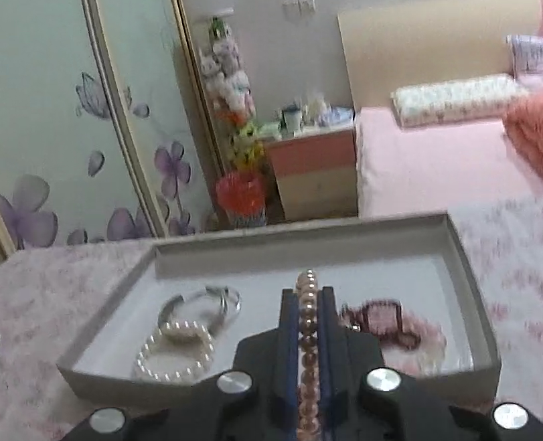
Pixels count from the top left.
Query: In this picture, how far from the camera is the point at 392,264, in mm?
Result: 383 mm
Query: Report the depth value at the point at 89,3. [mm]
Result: 1410 mm
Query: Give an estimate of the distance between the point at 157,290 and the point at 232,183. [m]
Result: 1.812 m
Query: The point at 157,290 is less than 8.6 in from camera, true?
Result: no
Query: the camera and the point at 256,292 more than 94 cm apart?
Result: no
